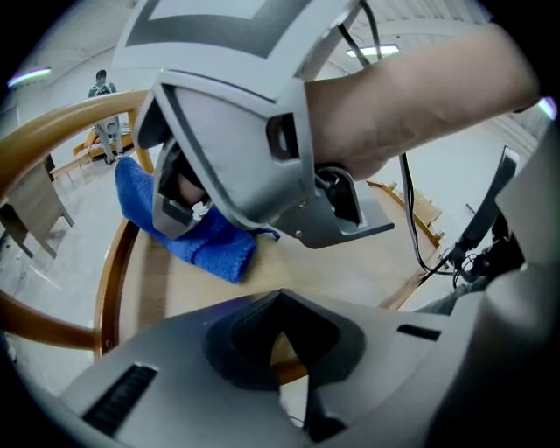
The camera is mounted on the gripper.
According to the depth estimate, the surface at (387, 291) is 13.0 centimeters from the camera.
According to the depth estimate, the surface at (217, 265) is 11.1 centimeters from the camera.
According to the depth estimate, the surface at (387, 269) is 15.6 centimeters from the camera.
